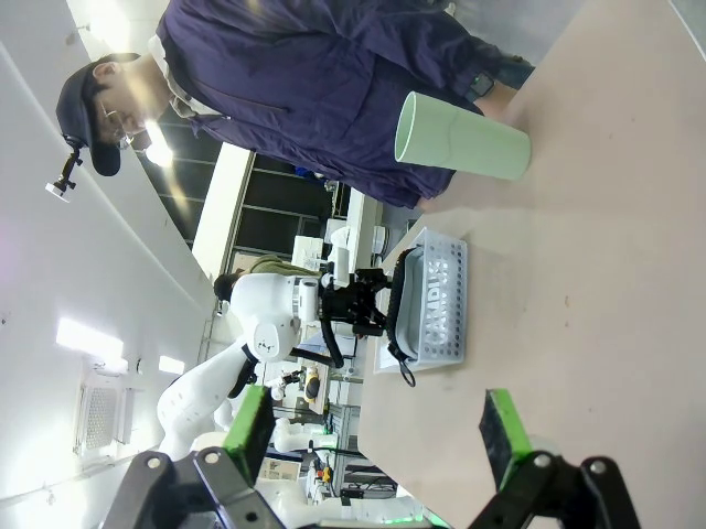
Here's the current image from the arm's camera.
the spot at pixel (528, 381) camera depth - 406 millimeters.
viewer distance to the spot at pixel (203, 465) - 90 millimeters.
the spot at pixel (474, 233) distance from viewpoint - 615 millimeters.
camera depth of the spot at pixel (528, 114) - 458 millimeters.
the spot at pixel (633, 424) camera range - 239 millimeters.
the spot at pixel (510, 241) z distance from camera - 491 millimeters.
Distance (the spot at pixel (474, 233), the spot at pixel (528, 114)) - 215 millimeters.
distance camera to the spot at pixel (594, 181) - 325 millimeters.
